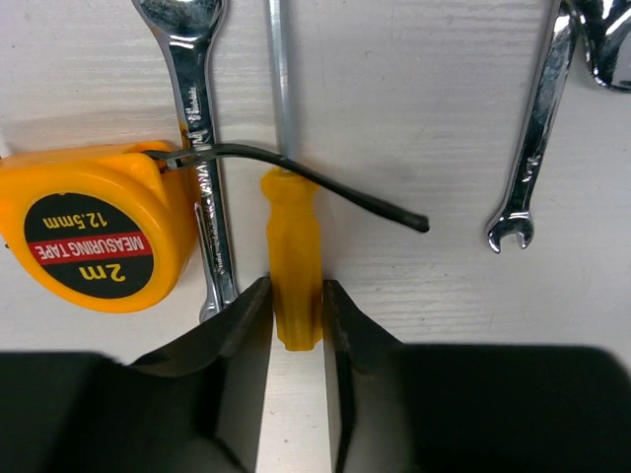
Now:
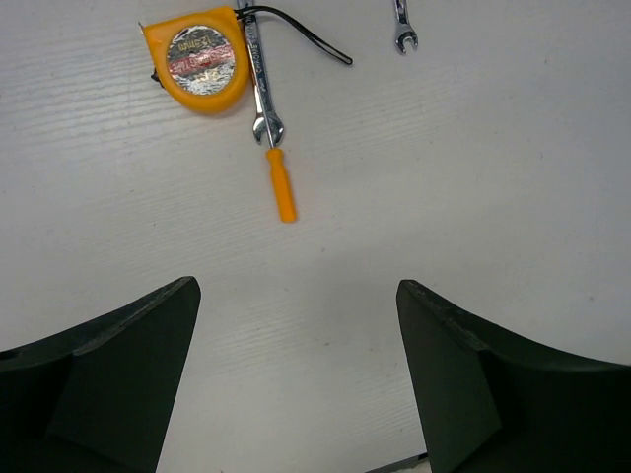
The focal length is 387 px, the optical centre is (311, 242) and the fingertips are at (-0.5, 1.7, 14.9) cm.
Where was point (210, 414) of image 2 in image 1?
out of view
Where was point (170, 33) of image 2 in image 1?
[26, 195]
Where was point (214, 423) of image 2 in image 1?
out of view
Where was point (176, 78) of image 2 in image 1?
[48, 267]
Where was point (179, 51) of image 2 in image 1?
[47, 229]
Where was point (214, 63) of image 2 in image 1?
[114, 257]
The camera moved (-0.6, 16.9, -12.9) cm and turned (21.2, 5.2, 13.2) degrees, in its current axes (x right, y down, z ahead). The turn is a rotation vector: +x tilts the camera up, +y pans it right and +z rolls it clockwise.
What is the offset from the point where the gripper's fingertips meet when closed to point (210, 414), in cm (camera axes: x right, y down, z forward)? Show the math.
In image 1: out of view, so can't triangulate
Depth by eye ≈ 28.8 cm
Right of the camera = (x − centre x) × depth ÷ focal length = (210 − 311) × 28.8 ÷ 387 = -7.5 cm
Down from the camera = (y − centre y) × depth ÷ focal length = (414 − 242) × 28.8 ÷ 387 = 12.8 cm
From the fingertips = (right, down, depth) − fingertips = (-7.5, 12.8, 28.8) − (-0.5, 1.7, 14.9) = (-7.0, 11.1, 13.9) cm
If I closed now, would that point be between the fingertips? no
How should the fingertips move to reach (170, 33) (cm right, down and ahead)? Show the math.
In image 1: (26, 195)
Lens distortion: small
Without the rotation = (26, 195) rotated by (-21.2, -5.2, -13.2) degrees = (-38, 423)
Shift in y = 423 − 33 = 390 px
Pixels from centre = 423 − 242 = 181 px
Depth = (focal length × move down − pixels from centre × move ahead) ÷ shift = (387 × 16.9 − 181 × (-12.9)) ÷ 390 = (6540.3 − (-2334.9)) ÷ 390 = 8875.2 ÷ 390 = 22.8 cm
Right of the camera ≈ -8.4 cm
Down from the camera ≈ -12.5 cm
From the fingertips = (right, down, depth) − fingertips = (-8.4, -12.5, 22.8) − (-0.5, 1.7, 14.9) = (-7.9, -14.2, 7.9) cm
If I closed now, would that point be between the fingertips? no
